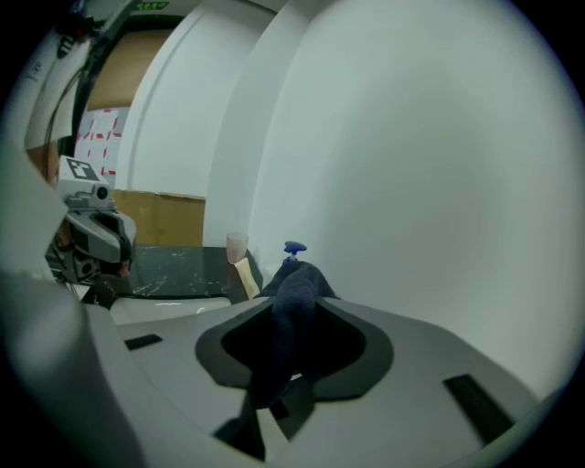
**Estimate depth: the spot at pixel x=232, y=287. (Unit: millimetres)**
Roughly 352 mm

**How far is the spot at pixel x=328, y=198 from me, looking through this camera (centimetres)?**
Roughly 24.5 cm

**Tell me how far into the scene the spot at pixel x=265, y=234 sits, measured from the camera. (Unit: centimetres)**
Roughly 47.1 cm

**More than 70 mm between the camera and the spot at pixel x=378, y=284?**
Yep

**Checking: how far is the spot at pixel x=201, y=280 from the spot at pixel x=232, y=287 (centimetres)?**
Roughly 9.3 cm

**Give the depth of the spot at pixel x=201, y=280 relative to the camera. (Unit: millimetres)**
Roughly 336 mm

